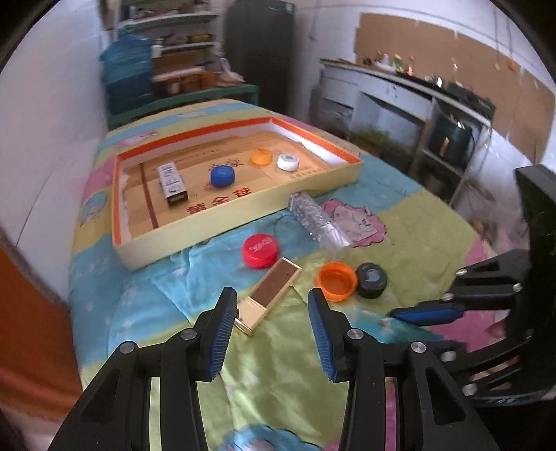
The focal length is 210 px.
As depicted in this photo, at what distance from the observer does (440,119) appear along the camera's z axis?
32.22 inches

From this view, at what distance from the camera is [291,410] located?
0.10 m

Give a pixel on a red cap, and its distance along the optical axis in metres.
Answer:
(261, 250), 0.173 metres

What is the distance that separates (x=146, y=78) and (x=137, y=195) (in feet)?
3.10

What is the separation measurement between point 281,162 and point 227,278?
182mm

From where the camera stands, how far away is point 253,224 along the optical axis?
0.21 m

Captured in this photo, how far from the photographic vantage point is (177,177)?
9.30 inches

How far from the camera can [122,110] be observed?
0.68 meters

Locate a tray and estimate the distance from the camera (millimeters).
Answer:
[195, 239], 181 millimeters

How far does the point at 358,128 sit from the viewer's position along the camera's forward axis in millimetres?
1297

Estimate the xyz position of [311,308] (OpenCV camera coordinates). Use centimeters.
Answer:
(2.0, 3.8, 11.0)

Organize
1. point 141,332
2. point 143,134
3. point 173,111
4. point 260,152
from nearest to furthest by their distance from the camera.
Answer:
1. point 141,332
2. point 260,152
3. point 143,134
4. point 173,111

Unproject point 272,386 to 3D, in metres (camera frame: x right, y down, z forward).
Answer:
(-0.001, 0.093, 0.110)

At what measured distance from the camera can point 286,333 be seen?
0.14m

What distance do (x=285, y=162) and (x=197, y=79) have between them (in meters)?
1.01

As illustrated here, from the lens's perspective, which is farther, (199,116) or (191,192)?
(199,116)

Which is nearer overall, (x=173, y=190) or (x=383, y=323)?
(x=383, y=323)

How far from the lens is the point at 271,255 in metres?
0.17

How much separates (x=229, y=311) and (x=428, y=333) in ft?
0.48

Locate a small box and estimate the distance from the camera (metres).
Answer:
[172, 186], 0.224 metres
